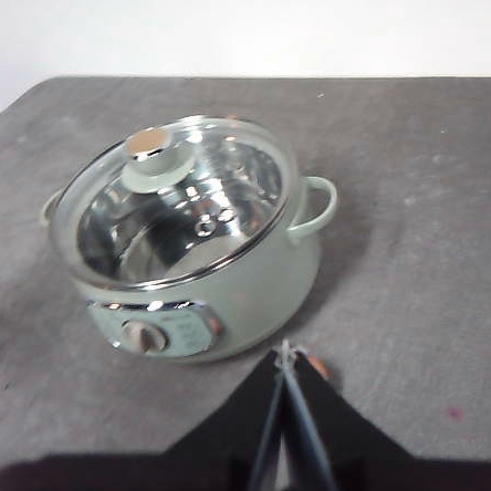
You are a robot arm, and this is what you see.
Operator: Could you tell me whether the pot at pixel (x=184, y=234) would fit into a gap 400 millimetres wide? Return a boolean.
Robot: true
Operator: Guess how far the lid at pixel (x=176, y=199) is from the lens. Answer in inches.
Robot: Around 21.3 inches.
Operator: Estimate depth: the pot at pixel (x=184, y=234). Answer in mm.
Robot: The camera is 560 millimetres from the pot at pixel (x=184, y=234).
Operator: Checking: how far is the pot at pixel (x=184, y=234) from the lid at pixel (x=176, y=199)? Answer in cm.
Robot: The distance is about 4.2 centimetres.
